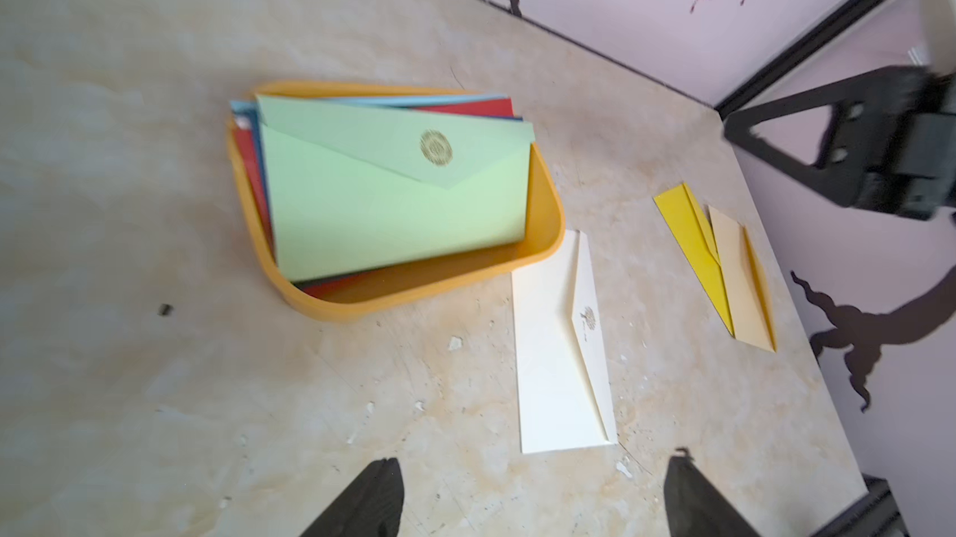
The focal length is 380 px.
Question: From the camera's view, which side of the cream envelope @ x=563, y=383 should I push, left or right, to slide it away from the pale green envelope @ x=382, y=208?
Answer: Left

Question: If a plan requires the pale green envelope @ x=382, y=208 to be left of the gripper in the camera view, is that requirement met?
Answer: Yes

